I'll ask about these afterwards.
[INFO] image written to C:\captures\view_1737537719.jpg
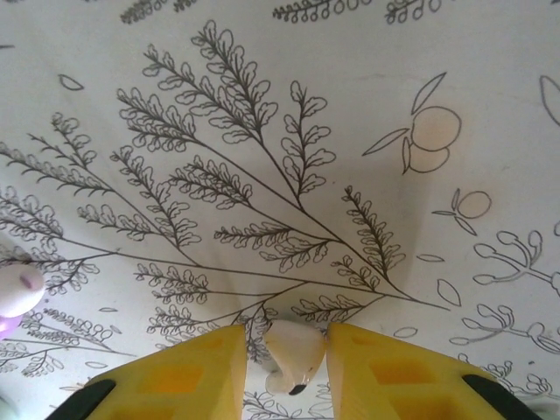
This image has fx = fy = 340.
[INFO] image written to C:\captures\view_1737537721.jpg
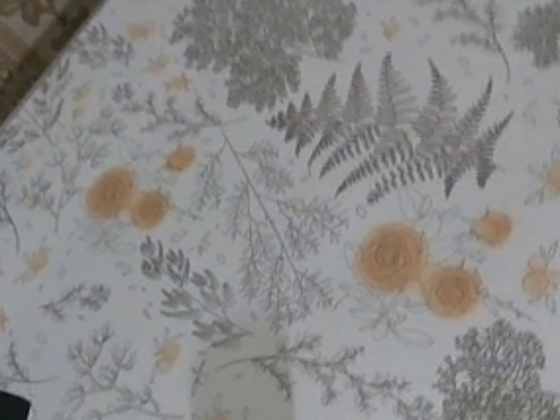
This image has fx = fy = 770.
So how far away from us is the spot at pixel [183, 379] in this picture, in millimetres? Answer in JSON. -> {"answer_mm": 437}
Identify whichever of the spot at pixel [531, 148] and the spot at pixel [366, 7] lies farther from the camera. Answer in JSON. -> {"answer": "spot at pixel [366, 7]"}
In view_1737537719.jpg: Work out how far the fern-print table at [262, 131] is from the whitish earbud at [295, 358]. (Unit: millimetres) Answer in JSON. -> {"answer_mm": 58}
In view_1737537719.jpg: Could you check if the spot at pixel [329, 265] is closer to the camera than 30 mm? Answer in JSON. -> {"answer": false}
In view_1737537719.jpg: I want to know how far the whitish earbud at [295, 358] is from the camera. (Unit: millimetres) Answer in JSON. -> {"answer_mm": 88}
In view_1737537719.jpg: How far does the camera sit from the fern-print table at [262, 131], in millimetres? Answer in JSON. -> {"answer_mm": 66}
